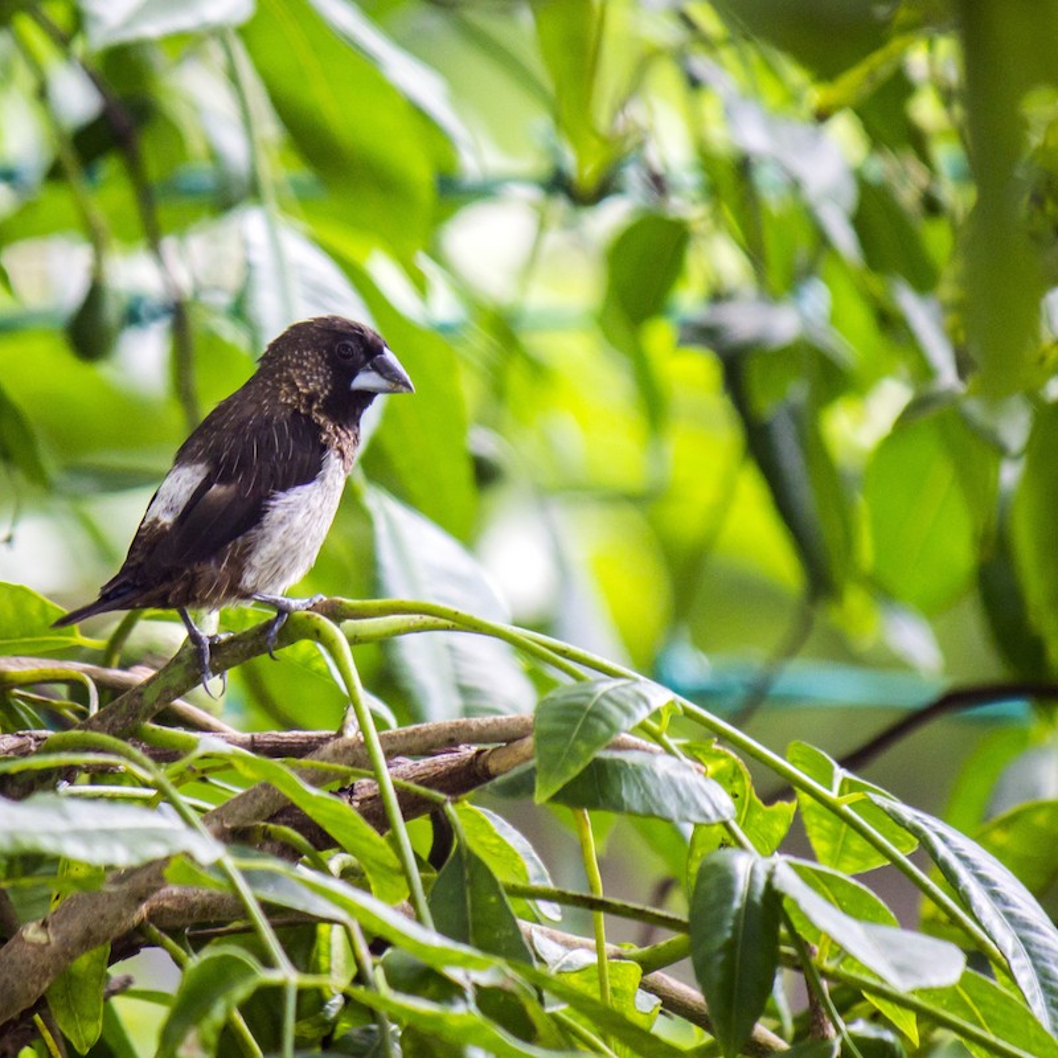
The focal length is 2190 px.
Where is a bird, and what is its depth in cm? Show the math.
Location: (255, 484)
Endpoints: (58, 627), (369, 328)
Span in the image = sqrt((369 - 58)^2 + (627 - 328)^2) = 431 px
Actual span ≈ 10.5 cm
Distance from the camera = focal length * actual span / span in the image = 2190 * 10.5 / 431 = 53.4 cm
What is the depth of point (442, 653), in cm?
55.4
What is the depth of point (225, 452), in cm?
52.7
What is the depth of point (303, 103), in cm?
66.9
